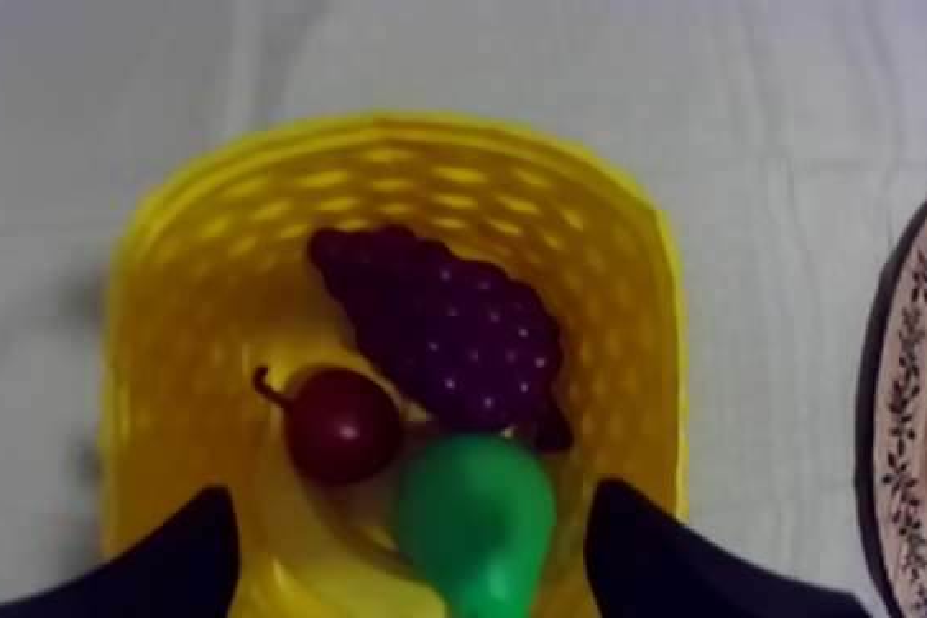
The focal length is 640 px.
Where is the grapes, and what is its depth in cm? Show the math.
Position in the image: (447, 329)
Edges: (344, 231), (568, 430)
Size in pixels = sqrt((568 - 344)^2 + (430 - 231)^2) = 300 px
Physical size ≈ 13.0 cm
Depth = focal length * physical size / size in pixels = 640 * 13.0 / 300 = 27.7 cm
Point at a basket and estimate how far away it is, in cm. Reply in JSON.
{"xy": [160, 263], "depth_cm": 22.3}
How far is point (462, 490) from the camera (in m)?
0.238
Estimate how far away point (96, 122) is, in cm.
34.0
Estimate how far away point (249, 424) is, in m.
0.291
